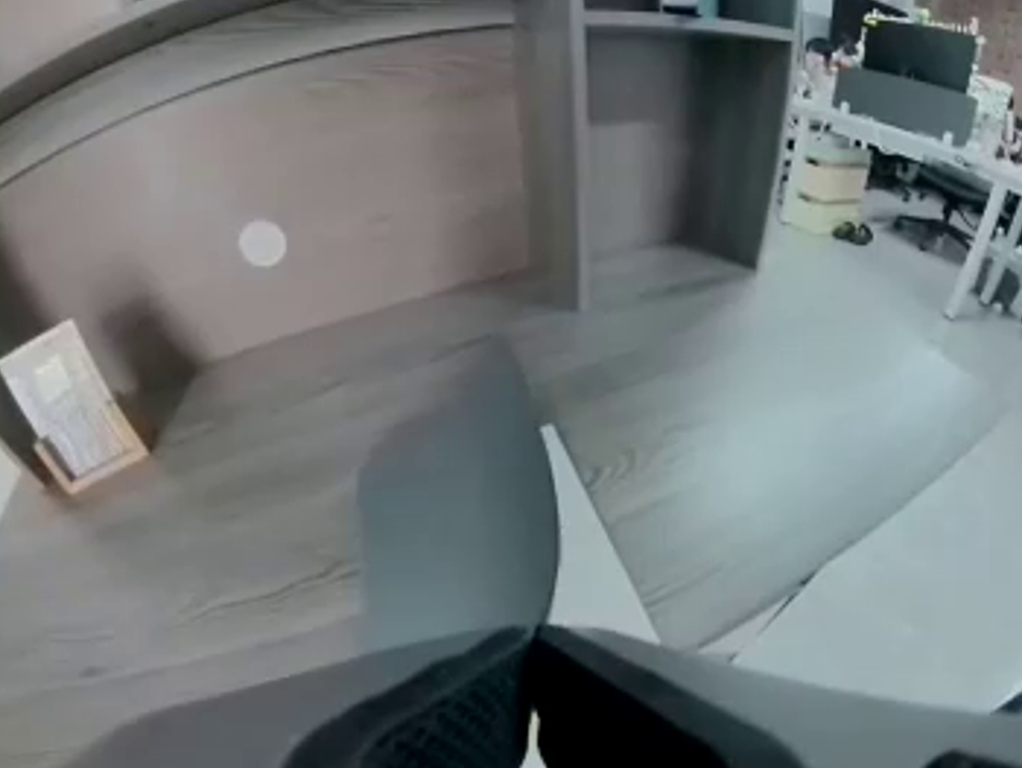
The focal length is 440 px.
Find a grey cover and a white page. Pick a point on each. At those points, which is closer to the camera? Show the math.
Grey cover: pixel (459, 509), depth ≈ 28.8 cm
White page: pixel (602, 567), depth ≈ 24.6 cm
Compare the depths: 24.6 < 28.8
Answer: white page
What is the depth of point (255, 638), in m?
0.228
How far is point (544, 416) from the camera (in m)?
0.350
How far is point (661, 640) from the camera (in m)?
0.218
